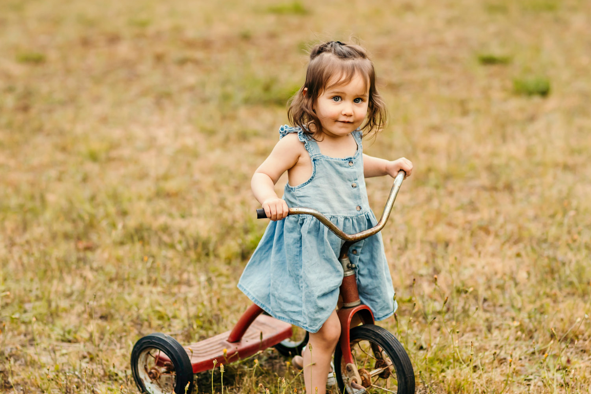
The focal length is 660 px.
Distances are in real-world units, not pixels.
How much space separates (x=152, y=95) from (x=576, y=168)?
213 inches

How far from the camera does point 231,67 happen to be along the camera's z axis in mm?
9488

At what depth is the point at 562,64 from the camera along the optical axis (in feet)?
29.6

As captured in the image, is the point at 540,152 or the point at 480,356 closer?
the point at 480,356

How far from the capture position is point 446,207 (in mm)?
5586

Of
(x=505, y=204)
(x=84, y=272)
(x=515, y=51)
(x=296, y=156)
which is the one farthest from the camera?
(x=515, y=51)

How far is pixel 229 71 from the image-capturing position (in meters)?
9.35

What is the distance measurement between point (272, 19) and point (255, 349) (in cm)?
957

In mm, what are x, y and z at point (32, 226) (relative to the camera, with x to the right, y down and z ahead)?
(-2147, 243, 5448)

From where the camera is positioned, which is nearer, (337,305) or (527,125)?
(337,305)

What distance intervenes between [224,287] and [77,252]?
4.24 ft

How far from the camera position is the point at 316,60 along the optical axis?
294cm

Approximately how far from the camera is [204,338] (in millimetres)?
4016

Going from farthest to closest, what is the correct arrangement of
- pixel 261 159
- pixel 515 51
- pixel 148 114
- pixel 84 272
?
pixel 515 51, pixel 148 114, pixel 261 159, pixel 84 272

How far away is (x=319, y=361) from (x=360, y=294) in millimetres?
395

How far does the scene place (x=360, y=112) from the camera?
9.69 feet

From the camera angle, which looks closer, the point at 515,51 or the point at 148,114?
the point at 148,114

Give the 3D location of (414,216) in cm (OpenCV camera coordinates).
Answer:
(98, 16, 544)

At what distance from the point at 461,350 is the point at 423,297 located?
607 mm

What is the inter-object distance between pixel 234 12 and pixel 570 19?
5.97 meters

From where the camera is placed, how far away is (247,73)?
9018 mm

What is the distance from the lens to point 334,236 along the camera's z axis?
9.90ft

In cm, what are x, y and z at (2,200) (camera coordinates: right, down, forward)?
(-259, 4, 591)
